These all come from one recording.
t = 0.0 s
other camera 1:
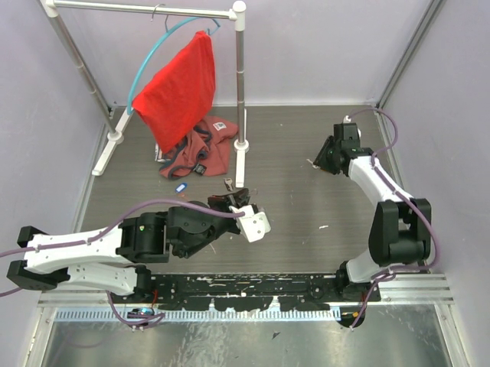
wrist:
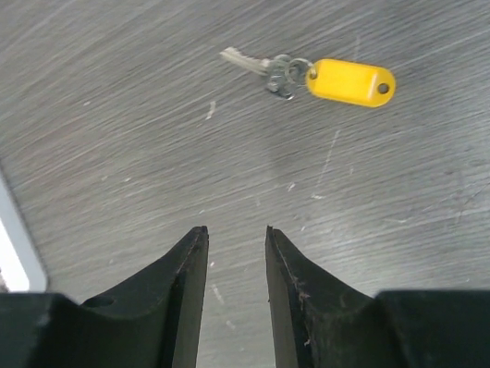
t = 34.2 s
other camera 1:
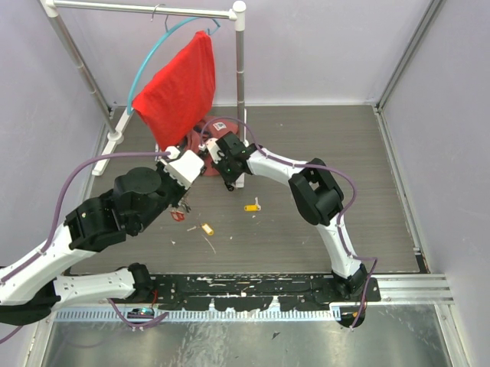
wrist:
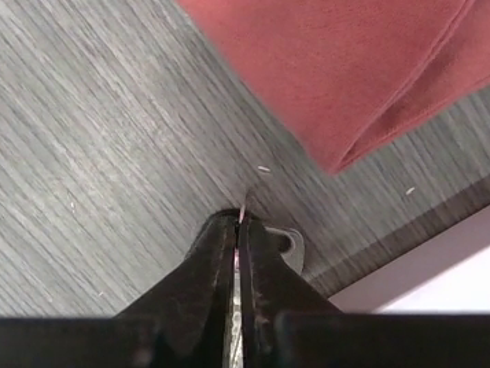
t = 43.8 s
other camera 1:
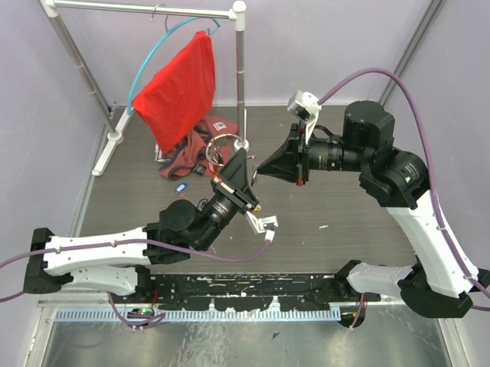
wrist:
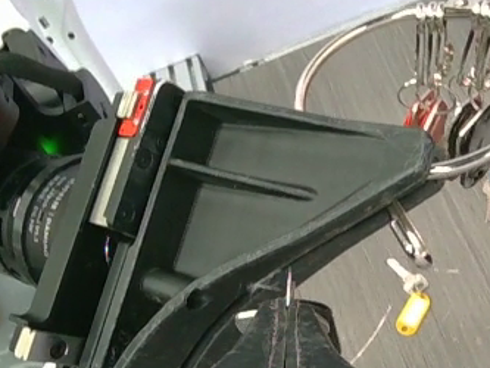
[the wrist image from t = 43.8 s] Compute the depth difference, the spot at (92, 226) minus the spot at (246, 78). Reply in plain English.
I'd say -660 mm.
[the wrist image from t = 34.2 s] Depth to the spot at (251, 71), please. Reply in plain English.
130 mm from the camera.
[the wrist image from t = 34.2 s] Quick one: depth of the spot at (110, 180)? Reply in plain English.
Close to 154 mm.
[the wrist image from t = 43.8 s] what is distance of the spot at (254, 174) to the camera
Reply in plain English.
183 mm, roughly.
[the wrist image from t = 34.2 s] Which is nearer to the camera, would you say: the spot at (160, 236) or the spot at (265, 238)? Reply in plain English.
The spot at (265, 238) is closer to the camera.
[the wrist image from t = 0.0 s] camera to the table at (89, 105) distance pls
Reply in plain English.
Around 271 mm.
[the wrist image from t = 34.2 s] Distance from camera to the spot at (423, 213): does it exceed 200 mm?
no
